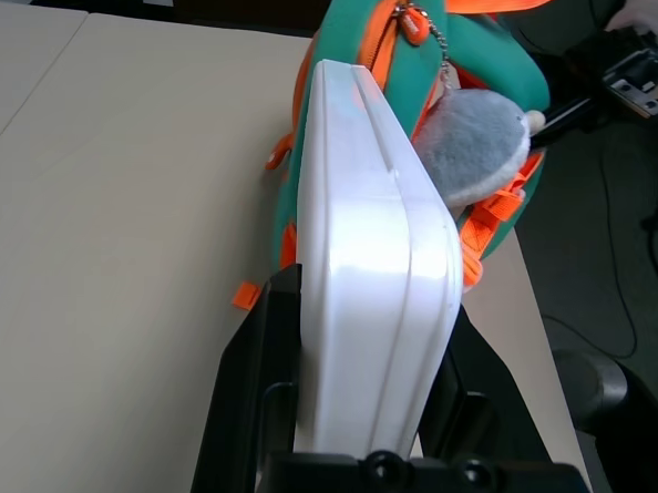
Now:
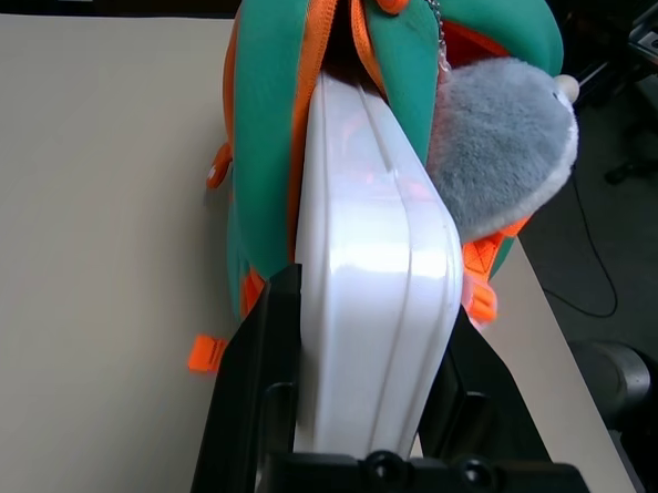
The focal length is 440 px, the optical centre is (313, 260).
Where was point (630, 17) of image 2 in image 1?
[605, 67]
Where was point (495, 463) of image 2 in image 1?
on the gripper
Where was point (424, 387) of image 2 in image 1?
on the gripper
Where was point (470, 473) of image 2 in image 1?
on the gripper
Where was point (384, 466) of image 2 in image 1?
on the gripper
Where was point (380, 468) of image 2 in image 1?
on the gripper
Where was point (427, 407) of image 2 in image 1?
on the gripper
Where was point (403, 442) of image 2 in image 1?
on the gripper
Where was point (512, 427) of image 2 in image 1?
on the gripper
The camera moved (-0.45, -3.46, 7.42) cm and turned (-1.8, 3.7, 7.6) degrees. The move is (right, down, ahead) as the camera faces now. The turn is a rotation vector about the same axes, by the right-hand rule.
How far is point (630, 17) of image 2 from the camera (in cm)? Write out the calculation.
Match in image 1: (605, 67)
Lens distortion: small
Without the rotation = (605, 67) rotated by (1.8, -3.7, -7.6) degrees = (542, 23)
Disparity in x = 542 - 630 = -88 px
Pixels from centre = 542 - 313 = 229 px
Depth = (focal length * move right - pixels from centre * move ahead) / disparity = (440 * (-0.45) - 229 * 7.42) / (-88) = (-198 - 1699.18) / (-88) = -1897.18 / (-88) = 21.6 cm
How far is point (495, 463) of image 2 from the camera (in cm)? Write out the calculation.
Match in image 1: it moves with the camera, so can't triangulate
Depth: about 6.3 cm
